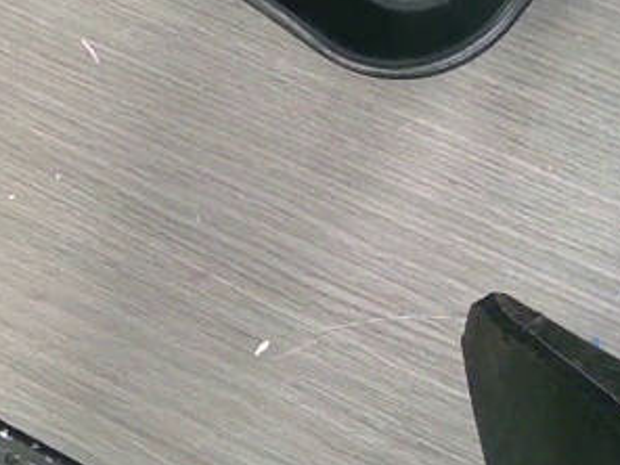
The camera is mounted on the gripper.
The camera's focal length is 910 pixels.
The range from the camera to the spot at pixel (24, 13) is 31 cm.
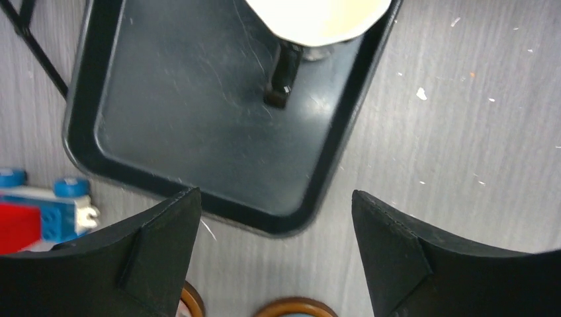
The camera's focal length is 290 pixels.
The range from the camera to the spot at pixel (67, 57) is 26 cm.
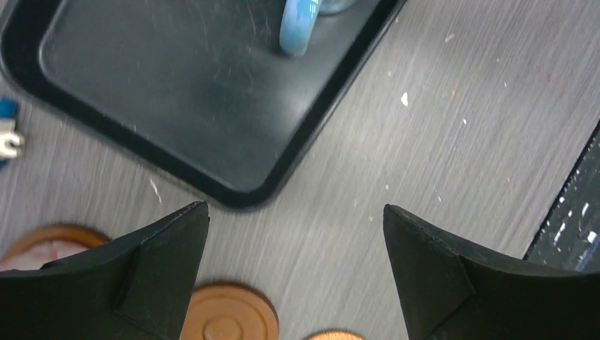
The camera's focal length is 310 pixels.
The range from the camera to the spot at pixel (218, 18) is 25 cm.
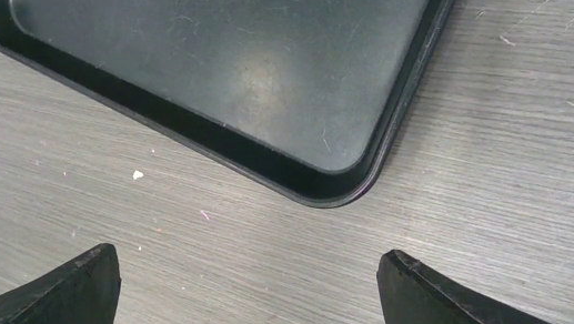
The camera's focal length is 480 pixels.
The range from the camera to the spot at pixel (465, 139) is 27 cm.
